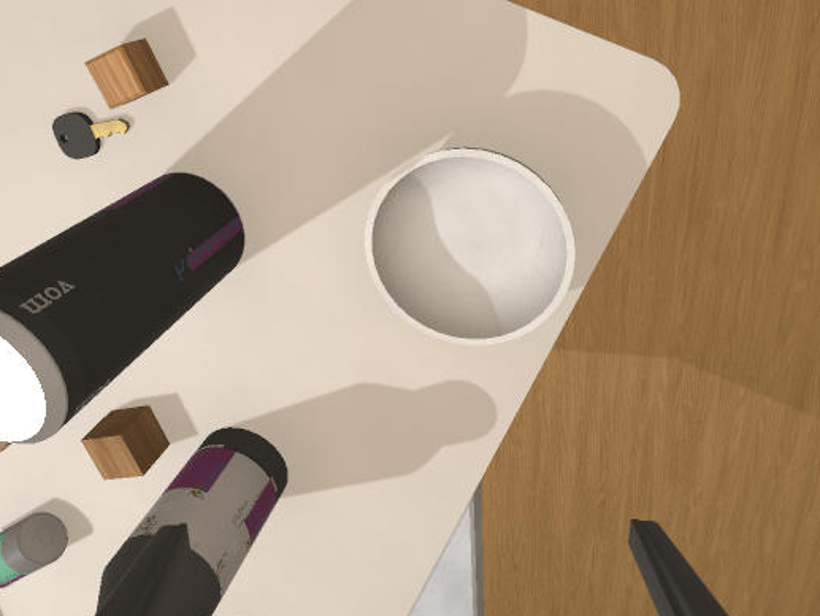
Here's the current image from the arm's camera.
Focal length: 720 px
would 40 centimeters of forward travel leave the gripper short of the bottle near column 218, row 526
No.
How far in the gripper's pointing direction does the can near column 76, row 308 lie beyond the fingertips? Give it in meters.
Roughly 0.11 meters.
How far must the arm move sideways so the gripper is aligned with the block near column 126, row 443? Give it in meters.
0.15 meters left.
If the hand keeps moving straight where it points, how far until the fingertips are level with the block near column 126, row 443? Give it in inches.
Roughly 9 inches.
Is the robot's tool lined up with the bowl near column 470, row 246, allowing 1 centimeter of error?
No.
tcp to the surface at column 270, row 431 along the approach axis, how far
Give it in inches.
Roughly 9 inches.
